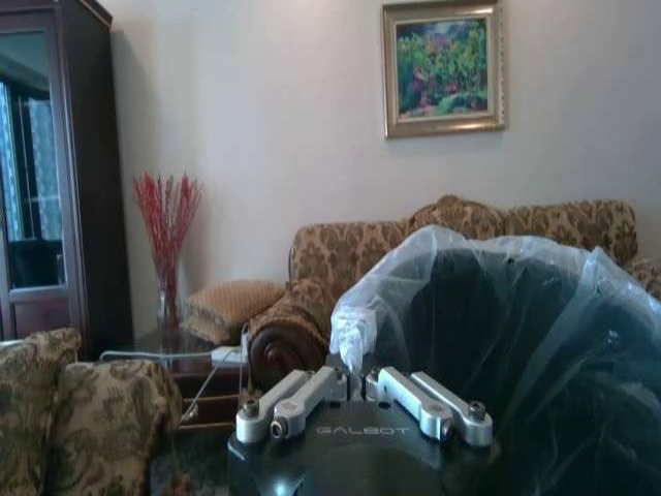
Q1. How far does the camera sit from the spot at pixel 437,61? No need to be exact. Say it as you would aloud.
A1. two hundred nineteen centimetres

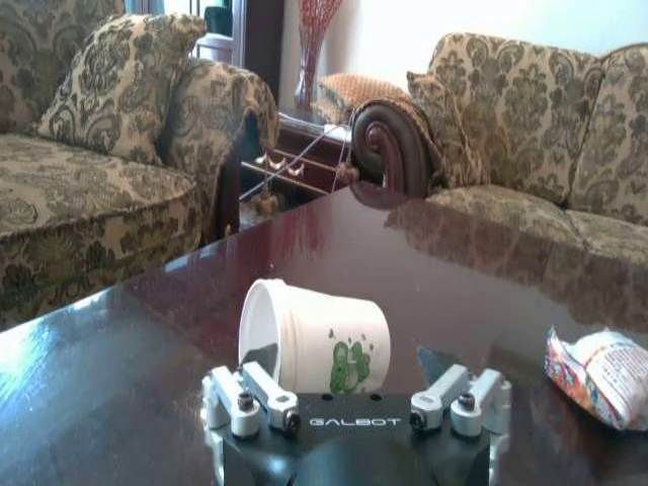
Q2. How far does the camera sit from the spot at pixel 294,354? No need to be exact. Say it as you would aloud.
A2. nineteen centimetres

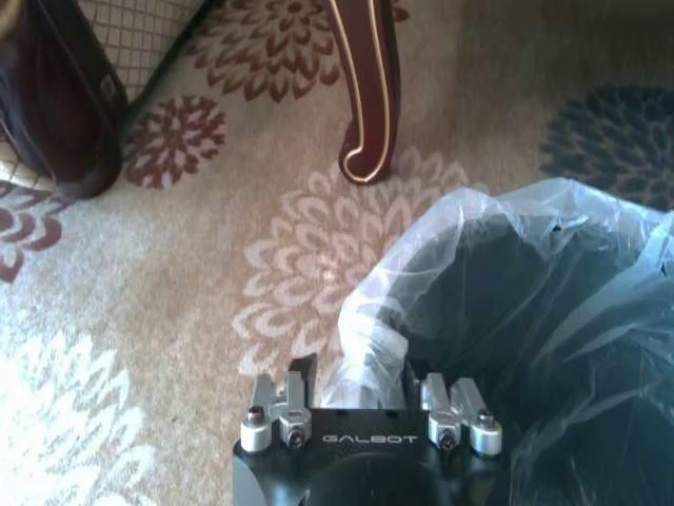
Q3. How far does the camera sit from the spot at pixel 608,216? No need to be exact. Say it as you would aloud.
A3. twenty centimetres

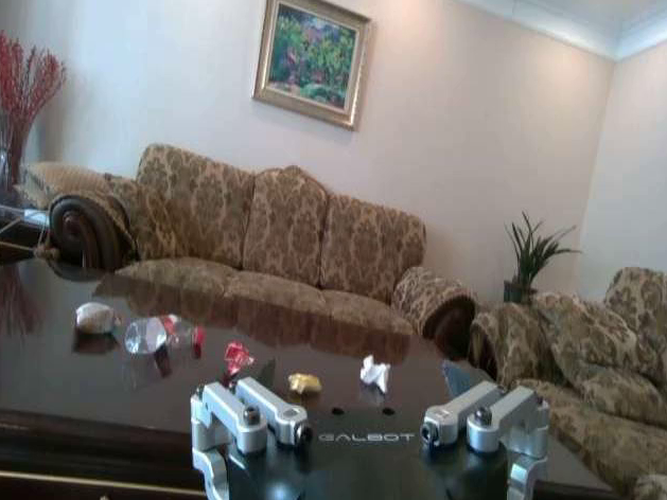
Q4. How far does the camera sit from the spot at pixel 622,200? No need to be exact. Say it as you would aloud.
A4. two hundred seventy-one centimetres

